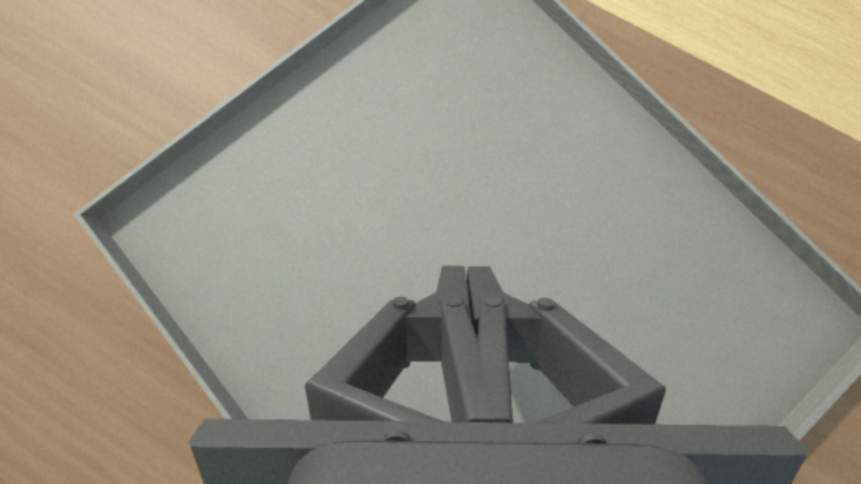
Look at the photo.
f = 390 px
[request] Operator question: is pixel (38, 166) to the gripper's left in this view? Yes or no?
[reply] Yes
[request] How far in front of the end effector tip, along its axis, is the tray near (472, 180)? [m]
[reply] 0.059 m
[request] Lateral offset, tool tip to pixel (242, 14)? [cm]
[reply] Left by 11.2 cm
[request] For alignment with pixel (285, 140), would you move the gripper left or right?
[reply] Left
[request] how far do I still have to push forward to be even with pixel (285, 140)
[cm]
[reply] 6.8 cm
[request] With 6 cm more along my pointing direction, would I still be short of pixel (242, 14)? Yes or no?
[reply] Yes
